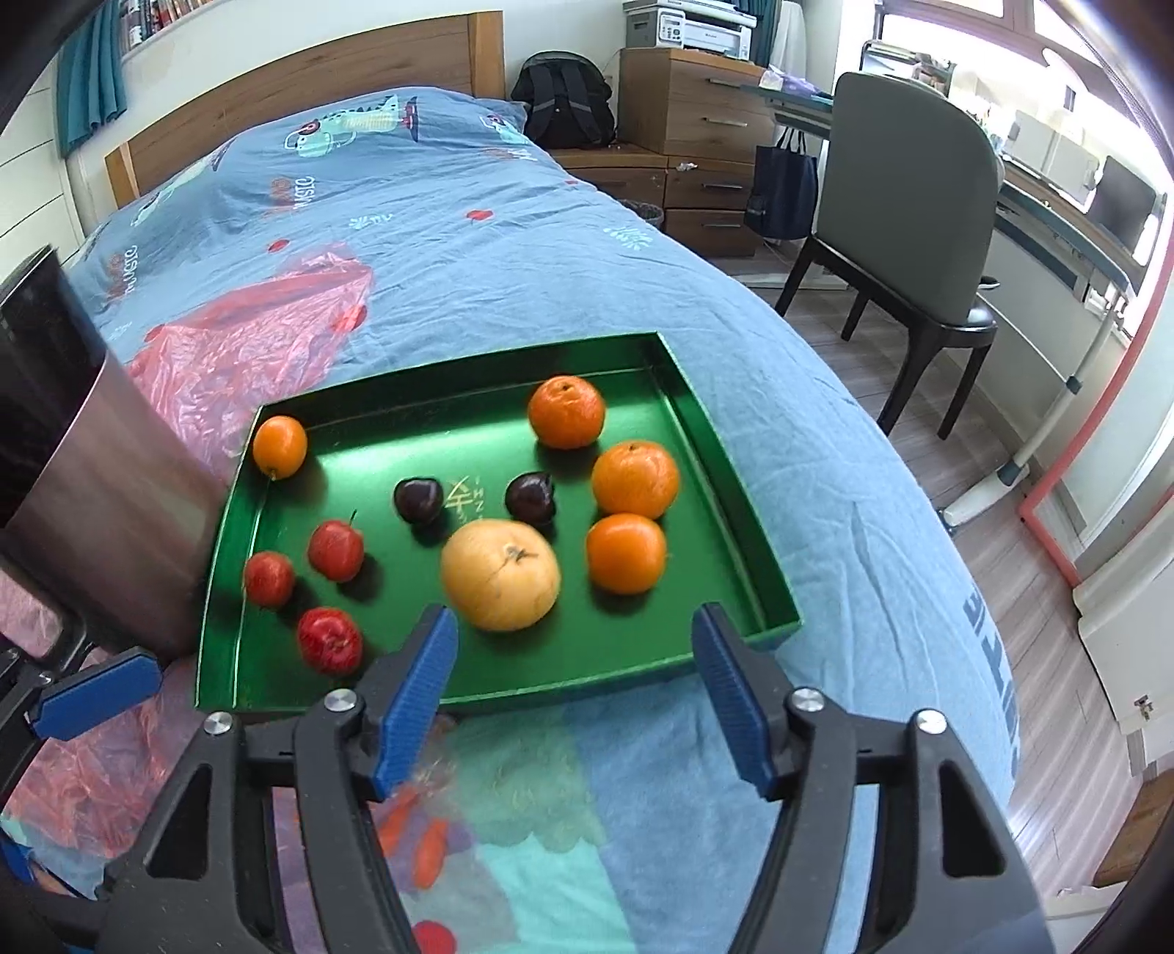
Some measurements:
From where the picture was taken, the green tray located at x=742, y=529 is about 22.4 cm away.
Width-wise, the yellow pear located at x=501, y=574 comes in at 5.3 cm.
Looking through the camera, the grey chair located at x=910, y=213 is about 54.2 cm away.
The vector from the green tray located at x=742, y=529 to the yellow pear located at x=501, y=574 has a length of 12.6 cm.
